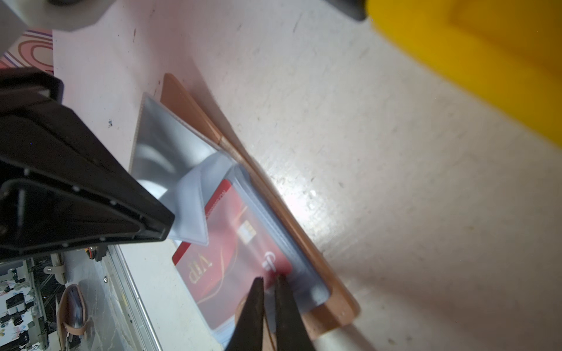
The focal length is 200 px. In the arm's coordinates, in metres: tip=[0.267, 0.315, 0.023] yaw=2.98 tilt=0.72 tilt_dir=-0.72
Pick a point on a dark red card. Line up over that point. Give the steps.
Dark red card: at (231, 249)
Going straight down, the gripper lands at: (280, 276)
Offset right in the image ≈ -0.025 m
Offset up in the image ≈ 0.011 m
Image right, in the arm's axes = (cos(yaw), sin(yaw)) = (cos(2.98), sin(2.98)) = (-0.987, 0.161)
Image up, in the arm's axes = (-sin(yaw), cos(yaw)) = (-0.161, -0.987)
Move = offset right × image right + offset up × image up = -0.025 × (-0.987, 0.161) + 0.011 × (-0.161, -0.987) = (0.023, -0.015) m
Goal = tip + move = (0.267, 0.315) + (0.023, -0.015) = (0.290, 0.300) m
Distance to move = √(0.023² + (-0.015)²) = 0.027 m
Already lined up (within 0.02 m)? 0.027 ≥ 0.02, so no
